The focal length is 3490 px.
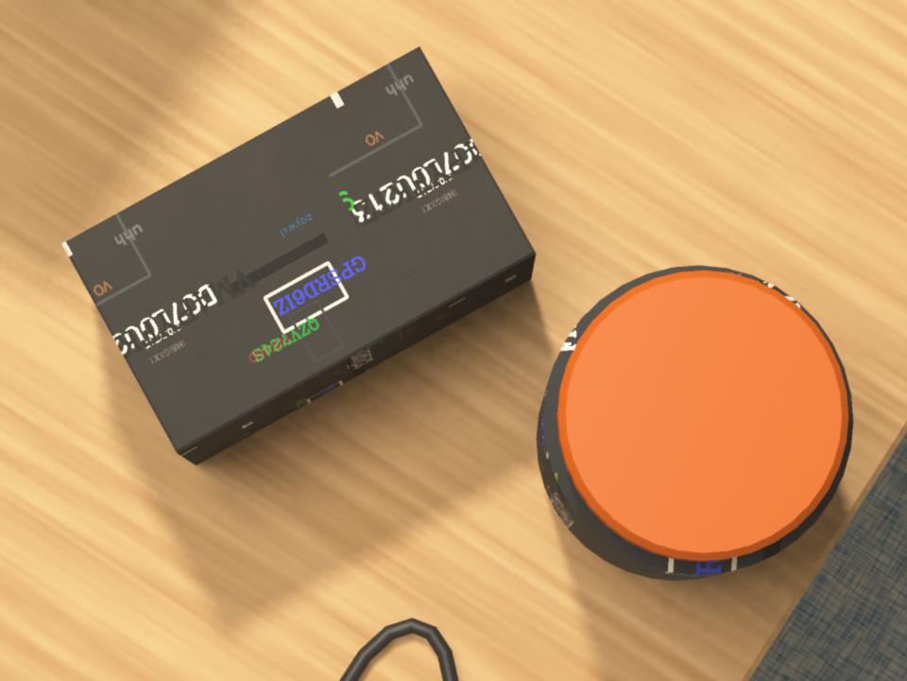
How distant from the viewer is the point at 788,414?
92.1 cm

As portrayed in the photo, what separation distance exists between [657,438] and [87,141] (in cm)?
22.9

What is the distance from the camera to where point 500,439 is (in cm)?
104.7

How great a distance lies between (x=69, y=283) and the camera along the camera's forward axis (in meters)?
1.05

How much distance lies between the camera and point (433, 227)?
980mm

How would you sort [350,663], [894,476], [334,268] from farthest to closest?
1. [894,476]
2. [350,663]
3. [334,268]

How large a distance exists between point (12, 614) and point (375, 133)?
18.8cm

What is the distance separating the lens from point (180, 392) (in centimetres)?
97.6

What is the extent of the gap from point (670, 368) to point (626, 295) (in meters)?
0.02

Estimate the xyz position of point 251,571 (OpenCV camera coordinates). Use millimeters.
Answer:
(-60, 69, 1044)

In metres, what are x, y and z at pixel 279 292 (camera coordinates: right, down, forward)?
(-0.049, -0.013, 0.978)

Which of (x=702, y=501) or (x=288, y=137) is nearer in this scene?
(x=702, y=501)

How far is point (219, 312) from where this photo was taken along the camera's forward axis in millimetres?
978

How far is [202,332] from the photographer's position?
0.98m

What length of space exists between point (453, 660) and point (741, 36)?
20.7cm

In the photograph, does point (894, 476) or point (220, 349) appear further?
point (894, 476)

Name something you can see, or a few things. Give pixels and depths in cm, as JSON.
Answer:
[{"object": "box", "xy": [302, 257], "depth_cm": 97.9}]

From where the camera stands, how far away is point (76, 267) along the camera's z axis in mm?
979
